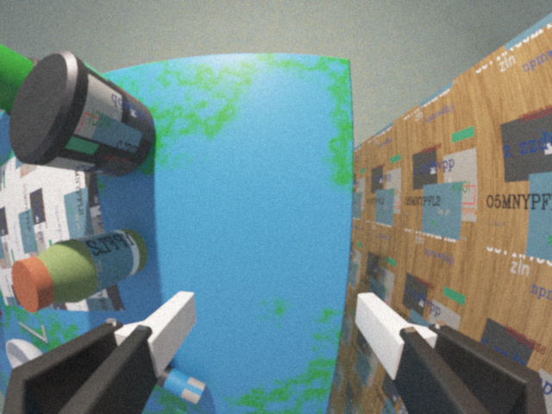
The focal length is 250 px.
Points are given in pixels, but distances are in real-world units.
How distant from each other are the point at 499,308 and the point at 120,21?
6.108ft

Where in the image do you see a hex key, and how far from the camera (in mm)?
(40, 336), 201 mm

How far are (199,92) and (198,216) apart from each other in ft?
0.36

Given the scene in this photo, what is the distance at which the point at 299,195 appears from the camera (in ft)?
0.65

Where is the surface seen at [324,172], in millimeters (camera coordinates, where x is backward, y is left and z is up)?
(-196, -39, 28)

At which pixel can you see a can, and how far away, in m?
(78, 120), 0.101 m

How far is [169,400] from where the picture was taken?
0.20 meters

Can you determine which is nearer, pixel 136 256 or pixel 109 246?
pixel 109 246

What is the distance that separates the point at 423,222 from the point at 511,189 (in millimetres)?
152

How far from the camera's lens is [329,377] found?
0.20 metres

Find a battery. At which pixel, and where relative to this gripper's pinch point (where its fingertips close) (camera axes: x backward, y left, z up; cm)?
[181, 385], offset (-5.5, 8.9, -11.2)

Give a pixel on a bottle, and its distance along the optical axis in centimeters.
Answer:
(78, 268), 11.1 centimeters

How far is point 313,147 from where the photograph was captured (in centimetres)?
19.6

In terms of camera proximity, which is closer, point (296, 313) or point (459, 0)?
point (296, 313)

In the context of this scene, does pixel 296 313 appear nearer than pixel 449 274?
Yes

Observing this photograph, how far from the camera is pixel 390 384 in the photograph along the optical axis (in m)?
0.30

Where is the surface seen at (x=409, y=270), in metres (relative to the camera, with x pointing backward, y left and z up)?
(-0.315, -0.193, -0.092)

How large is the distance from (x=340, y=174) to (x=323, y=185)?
0.02 meters

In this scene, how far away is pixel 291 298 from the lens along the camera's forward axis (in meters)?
0.20

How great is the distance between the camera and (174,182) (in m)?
0.20

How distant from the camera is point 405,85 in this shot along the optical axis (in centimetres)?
98.2
